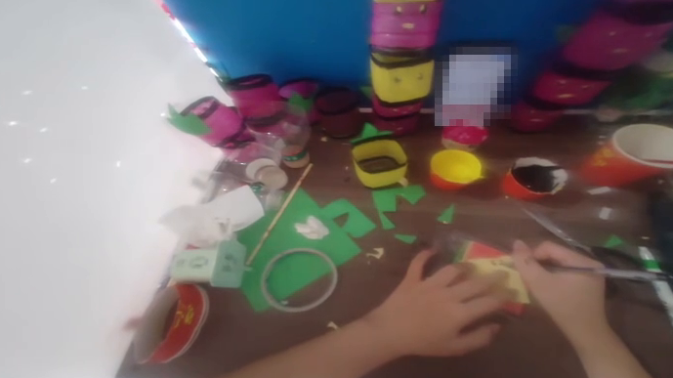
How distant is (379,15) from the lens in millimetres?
262

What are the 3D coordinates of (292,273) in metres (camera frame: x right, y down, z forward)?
(-0.052, 0.131, 0.387)

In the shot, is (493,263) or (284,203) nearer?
(493,263)

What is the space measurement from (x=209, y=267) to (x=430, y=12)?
15.73 inches

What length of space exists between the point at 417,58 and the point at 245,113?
0.734 ft

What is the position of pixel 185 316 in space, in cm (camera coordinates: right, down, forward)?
(-15.8, 17.5, 34.9)

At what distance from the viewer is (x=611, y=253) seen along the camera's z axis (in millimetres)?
357

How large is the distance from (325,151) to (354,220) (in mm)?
151

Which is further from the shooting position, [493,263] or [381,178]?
[381,178]

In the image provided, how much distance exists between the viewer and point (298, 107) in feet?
1.382

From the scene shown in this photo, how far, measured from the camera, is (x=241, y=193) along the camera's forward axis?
39.6 centimetres

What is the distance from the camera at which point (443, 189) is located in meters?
0.417

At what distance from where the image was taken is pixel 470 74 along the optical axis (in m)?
0.381

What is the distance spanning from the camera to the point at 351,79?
1.322ft

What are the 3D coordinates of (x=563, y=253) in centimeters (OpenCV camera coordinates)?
(21.6, 8.1, 30.9)

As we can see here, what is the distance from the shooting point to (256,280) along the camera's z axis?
38.8 cm

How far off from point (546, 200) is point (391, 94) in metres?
0.265

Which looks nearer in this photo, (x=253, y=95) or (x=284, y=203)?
(x=253, y=95)

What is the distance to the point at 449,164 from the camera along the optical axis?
405 mm

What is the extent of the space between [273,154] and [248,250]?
166 millimetres

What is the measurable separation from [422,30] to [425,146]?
212 mm
